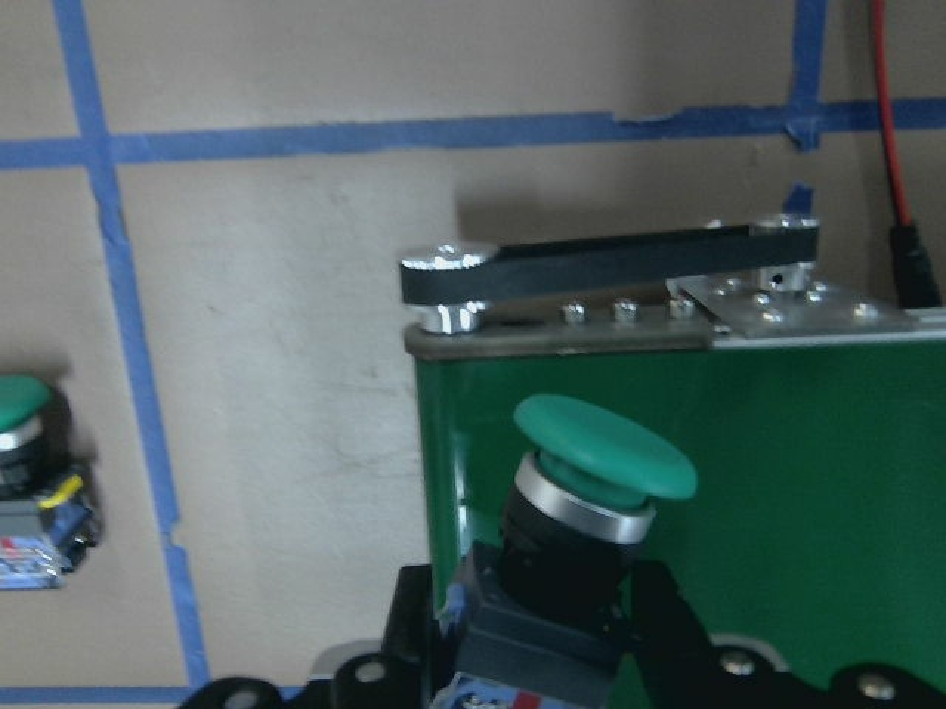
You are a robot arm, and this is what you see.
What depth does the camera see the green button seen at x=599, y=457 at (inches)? approximately 5.3 inches
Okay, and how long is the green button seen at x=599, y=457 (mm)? approximately 39 millimetres
